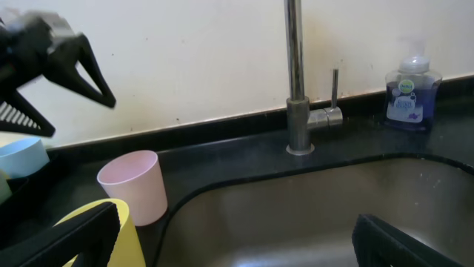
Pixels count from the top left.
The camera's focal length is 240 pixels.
- Does the claw lie to the right of the faucet here? Yes or no?
- no
- Is the pink cup on the right-hand or left-hand side of the faucet in this picture?
- left
- Starting from the faucet, which way in the image do you go to reach the pink cup: up or down?
- down
